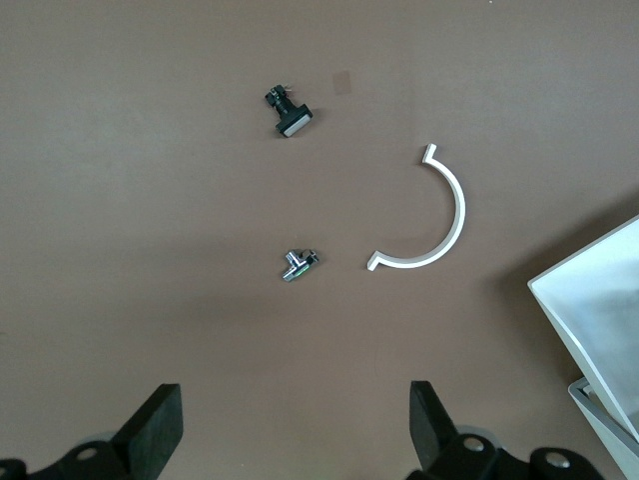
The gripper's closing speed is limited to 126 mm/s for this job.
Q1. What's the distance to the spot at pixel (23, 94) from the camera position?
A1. about 56.2cm

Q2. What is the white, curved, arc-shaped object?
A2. It looks like a handle.

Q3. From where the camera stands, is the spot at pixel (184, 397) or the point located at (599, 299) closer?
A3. the point located at (599, 299)

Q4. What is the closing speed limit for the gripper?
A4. 126 mm/s

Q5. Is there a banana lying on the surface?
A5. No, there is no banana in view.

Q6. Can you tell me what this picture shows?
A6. A white curved handle and two small metal or plastic fittings lie on a plain brownish surface, with white bins at the right and black gripper fingers at the bottom.

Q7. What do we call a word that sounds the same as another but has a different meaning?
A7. Such a word is called a homophone.

